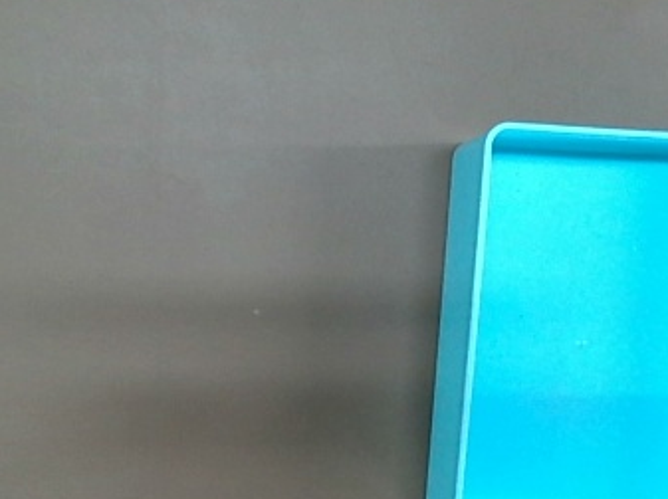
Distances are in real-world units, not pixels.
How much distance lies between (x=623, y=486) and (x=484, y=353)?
15.7 centimetres

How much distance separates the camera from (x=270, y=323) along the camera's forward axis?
57.6cm

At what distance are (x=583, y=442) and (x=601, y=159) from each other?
219mm

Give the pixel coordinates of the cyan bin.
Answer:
(607, 355)

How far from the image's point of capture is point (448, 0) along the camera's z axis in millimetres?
570

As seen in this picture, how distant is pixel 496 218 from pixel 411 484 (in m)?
0.215

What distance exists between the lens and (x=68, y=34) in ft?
1.758

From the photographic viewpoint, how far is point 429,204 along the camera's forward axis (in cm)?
58.3

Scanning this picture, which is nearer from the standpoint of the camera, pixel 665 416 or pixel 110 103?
pixel 110 103

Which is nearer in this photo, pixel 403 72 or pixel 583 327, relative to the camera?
pixel 403 72

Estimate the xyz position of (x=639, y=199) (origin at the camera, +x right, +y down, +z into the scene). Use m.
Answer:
(0.228, -0.038, 0.602)

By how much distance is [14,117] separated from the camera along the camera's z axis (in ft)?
1.760

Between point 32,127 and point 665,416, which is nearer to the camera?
point 32,127

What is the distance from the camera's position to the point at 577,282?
0.603 m

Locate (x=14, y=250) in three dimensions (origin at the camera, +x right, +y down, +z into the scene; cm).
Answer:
(-23.6, 0.1, 54.6)

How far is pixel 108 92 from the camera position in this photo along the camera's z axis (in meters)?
0.543

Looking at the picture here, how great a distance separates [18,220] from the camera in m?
0.544

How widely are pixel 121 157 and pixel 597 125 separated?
1.164 ft
